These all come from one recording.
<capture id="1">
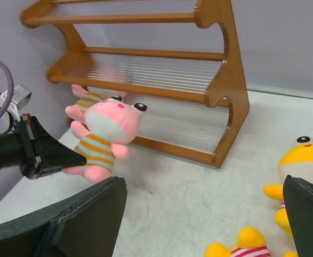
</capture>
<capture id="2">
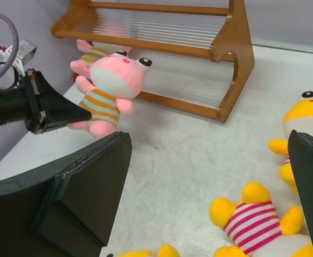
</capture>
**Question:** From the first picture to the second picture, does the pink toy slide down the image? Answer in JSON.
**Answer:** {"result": "no"}

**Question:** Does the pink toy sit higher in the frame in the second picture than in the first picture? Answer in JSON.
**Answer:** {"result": "yes"}

